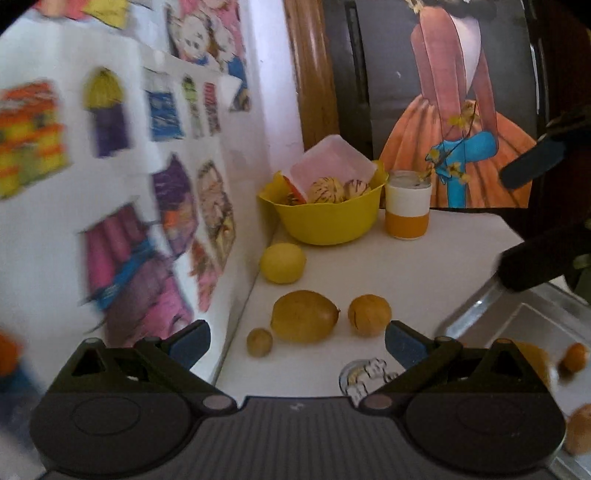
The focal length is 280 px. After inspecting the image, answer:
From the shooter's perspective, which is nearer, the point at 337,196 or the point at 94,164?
the point at 94,164

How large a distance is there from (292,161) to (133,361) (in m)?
0.519

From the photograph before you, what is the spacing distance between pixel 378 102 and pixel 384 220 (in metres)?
0.371

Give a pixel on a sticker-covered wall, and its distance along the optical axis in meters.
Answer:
(122, 177), 0.122 meters

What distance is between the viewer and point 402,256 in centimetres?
39.9

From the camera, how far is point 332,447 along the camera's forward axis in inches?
1.75

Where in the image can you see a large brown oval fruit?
[303,321]

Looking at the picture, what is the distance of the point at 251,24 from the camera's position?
1.231 feet

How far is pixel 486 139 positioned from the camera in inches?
24.65

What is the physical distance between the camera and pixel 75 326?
0.095m

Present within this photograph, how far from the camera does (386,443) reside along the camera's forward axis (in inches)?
1.74

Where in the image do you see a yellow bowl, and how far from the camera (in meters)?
[328, 218], 0.383 meters

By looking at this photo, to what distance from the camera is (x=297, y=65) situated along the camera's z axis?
0.432 m

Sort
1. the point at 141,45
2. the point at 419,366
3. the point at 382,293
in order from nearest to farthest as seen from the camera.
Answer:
the point at 419,366, the point at 141,45, the point at 382,293

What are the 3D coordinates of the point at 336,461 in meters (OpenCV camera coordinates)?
(0.007, 0.038, 0.041)

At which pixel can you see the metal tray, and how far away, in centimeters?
(476, 314), 26.2 centimeters

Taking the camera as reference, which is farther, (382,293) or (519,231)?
(519,231)

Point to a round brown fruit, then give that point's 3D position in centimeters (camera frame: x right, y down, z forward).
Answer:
(369, 315), at (7.0, 5.7, 25.6)

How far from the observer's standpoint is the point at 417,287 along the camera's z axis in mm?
331

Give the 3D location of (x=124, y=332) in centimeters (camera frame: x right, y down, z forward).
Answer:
(-9.7, 4.2, 12.7)

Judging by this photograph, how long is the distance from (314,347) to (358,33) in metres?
0.754

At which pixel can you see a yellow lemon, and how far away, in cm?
[283,263], 35.2 cm

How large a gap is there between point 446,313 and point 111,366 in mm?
320
